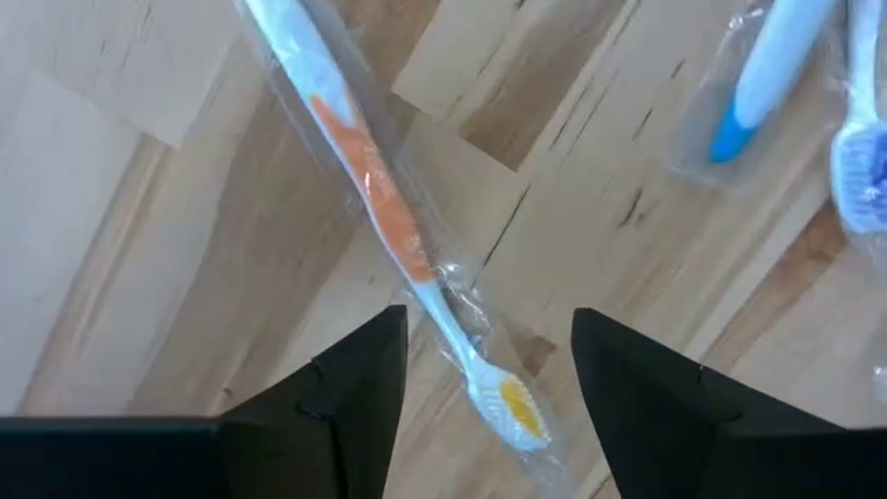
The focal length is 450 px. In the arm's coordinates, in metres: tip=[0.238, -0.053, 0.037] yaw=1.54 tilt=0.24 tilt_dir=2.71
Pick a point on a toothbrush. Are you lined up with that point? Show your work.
Toothbrush: at (756, 96)
Where the gripper would land: (468, 299)
Gap right in the picture ~ 0.081 m
Gap up in the picture ~ 0.061 m
Picture right, in the arm's axes = (cos(yaw), sin(yaw)) = (cos(1.54), sin(1.54)) = (0.031, 1.000)
Picture up, in the arm's axes = (-sin(yaw), cos(yaw)) = (-1.000, 0.031)
Move = gap right * picture right + gap up * picture up = 0.081 * (0.031, 1.000) + 0.061 * (-1.000, 0.031) = (-0.058, 0.083) m
New position = tip + move = (0.238, -0.053) + (-0.058, 0.083) = (0.180, 0.030) m
Length of the move = sqrt((-0.058)**2 + 0.083**2) = 0.101 m
Lined up (within 0.02 m)? 0.101 >= 0.02, so no
